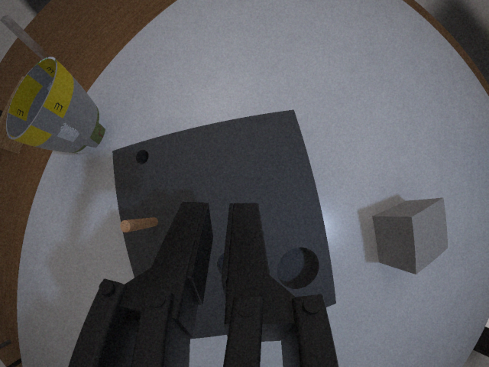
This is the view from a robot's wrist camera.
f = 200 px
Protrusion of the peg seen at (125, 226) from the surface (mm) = 44mm
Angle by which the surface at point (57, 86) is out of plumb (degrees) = 0 degrees
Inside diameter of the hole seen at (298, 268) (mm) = 34mm
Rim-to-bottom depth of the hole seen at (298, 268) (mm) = 16mm
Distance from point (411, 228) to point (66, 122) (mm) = 275mm
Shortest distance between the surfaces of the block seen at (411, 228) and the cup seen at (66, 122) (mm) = 269mm
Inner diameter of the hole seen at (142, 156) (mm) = 12mm
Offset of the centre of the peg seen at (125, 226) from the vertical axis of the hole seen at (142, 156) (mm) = 52mm
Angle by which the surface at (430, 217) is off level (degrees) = 0 degrees
